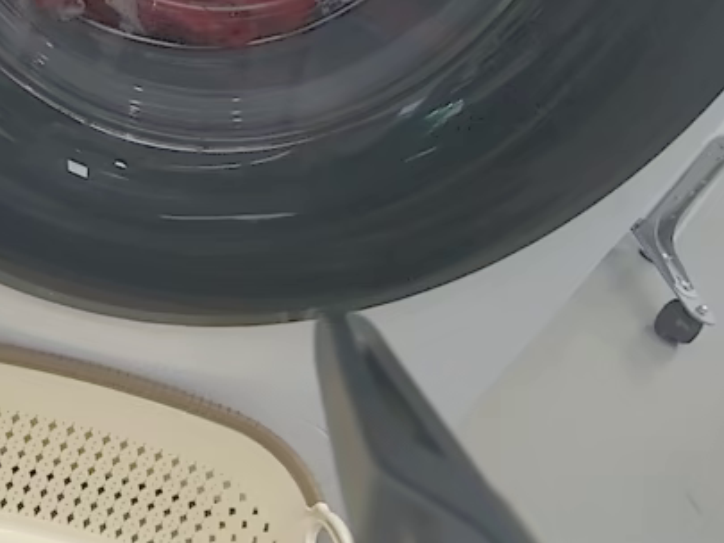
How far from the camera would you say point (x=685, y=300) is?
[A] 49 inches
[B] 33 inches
[A]
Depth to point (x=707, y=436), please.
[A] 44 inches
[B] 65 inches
[A]
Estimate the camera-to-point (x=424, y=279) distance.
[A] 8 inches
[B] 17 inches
[B]
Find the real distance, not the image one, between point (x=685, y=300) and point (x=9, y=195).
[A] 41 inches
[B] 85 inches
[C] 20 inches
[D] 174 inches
[A]
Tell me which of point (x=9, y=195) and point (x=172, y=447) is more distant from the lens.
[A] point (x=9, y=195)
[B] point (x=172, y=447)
[B]
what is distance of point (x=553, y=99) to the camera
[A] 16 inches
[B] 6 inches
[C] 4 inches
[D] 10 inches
[A]
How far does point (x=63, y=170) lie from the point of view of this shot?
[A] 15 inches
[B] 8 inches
[A]
